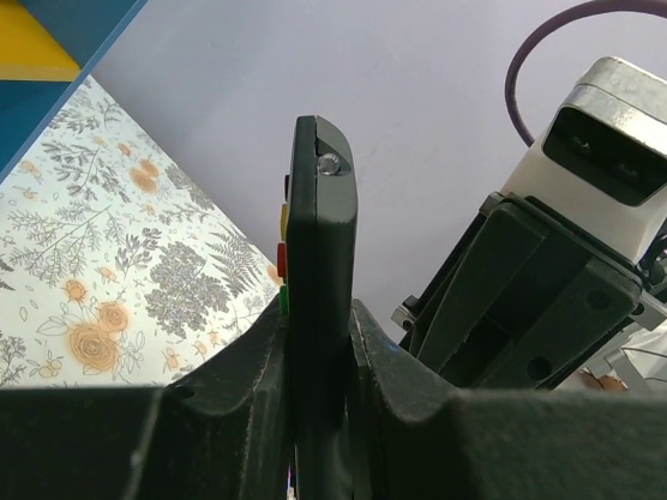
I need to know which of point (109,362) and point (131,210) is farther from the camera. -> point (131,210)
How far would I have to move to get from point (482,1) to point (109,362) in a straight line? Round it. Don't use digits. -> sixty-three centimetres
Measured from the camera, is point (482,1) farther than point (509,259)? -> yes
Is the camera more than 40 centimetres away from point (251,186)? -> yes
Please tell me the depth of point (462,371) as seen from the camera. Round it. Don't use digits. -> nineteen centimetres
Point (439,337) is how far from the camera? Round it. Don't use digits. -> nineteen centimetres
